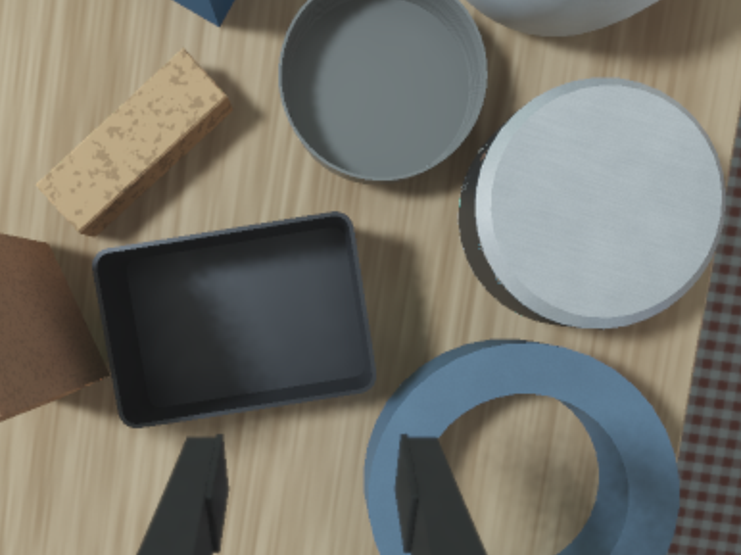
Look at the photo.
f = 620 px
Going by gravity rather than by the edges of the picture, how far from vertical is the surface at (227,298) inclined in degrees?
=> 90 deg
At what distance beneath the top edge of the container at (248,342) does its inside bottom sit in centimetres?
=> 3 cm
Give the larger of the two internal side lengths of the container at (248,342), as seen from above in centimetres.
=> 9 cm
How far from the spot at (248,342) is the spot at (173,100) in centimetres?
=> 9 cm
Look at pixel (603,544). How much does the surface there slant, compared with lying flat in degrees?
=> 89 deg
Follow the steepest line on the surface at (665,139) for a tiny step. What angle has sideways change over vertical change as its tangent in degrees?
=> 90 deg
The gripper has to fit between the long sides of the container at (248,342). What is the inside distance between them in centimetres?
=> 6 cm
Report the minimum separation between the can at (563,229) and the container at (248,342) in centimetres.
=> 4 cm
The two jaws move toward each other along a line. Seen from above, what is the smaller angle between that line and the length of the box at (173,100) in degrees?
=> 42 deg
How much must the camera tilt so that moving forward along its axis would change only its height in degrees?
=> 5 deg
